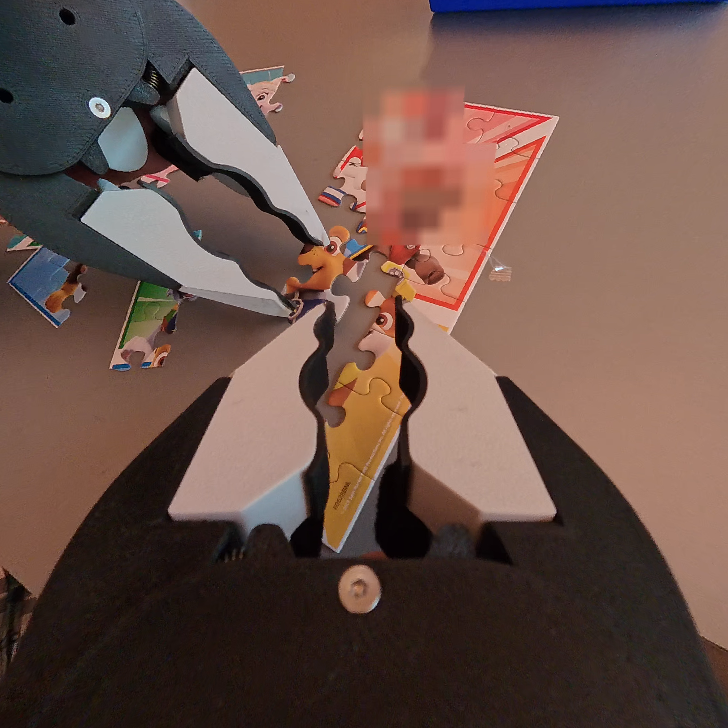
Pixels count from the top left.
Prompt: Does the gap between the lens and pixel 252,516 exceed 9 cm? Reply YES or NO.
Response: NO.

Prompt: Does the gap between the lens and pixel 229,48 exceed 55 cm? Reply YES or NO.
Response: NO.

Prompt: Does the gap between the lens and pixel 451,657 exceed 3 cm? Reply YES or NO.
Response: YES.

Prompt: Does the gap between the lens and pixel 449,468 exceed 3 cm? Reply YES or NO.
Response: YES.

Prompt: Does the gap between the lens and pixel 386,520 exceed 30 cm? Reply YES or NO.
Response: NO.

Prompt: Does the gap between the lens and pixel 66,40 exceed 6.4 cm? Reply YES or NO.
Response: YES.

